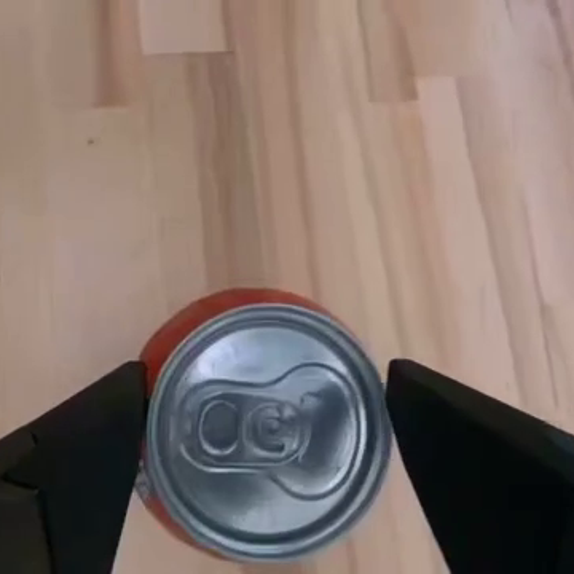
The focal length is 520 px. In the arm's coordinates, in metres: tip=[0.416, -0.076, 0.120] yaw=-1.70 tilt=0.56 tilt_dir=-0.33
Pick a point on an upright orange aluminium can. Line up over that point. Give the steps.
Upright orange aluminium can: pixel (263, 429)
Where the gripper would land: (272, 378)
Error right in the image ≈ -0.002 m
Error up in the image ≈ -0.010 m
Image right, in the arm's axes = (cos(yaw), sin(yaw)) = (cos(-1.70), sin(-1.70)) = (-0.129, -0.992)
Image up, in the arm's axes = (-sin(yaw), cos(yaw)) = (0.992, -0.129)
Move = error right · image right + error up · image up = -0.002 · (-0.129, -0.992) + (-0.010) · (0.992, -0.129) = (-0.010, 0.003) m
Goal = tip + move = (0.416, -0.076) + (-0.010, 0.003) = (0.406, -0.073) m
Distance to move = √((-0.010)² + 0.003²) = 0.010 m
Lined up before the move (within 0.02 m)? 0.010 < 0.02, so yes
